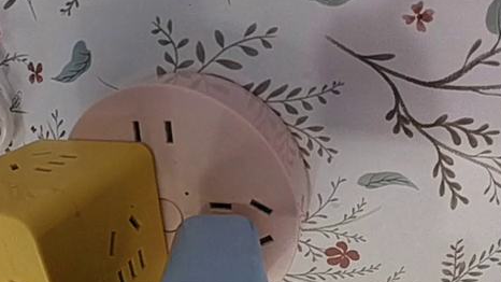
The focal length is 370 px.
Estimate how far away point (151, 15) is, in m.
0.149
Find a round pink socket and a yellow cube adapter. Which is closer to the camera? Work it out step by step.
Round pink socket: at (226, 154), depth ≈ 12.0 cm
Yellow cube adapter: at (49, 229), depth ≈ 7.9 cm
Comparison: 7.9 < 12.0
Answer: yellow cube adapter
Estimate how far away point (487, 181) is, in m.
0.116
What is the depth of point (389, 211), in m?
0.133
